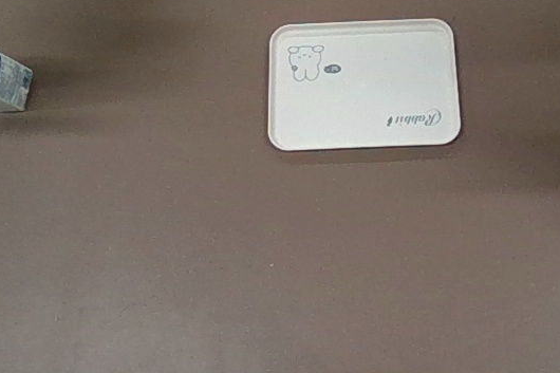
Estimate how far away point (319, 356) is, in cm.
99.8
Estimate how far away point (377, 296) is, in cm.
102.7
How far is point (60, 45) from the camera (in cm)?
117.8
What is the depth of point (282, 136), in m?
1.111
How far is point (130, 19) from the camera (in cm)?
119.6
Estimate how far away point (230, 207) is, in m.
1.080
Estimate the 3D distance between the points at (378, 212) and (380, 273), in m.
0.090
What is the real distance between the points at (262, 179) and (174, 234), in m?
0.155
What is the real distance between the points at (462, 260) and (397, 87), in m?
0.293
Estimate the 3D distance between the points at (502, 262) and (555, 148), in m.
0.202
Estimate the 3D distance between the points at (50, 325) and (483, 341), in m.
0.631
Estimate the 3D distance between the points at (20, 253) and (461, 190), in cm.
67.9
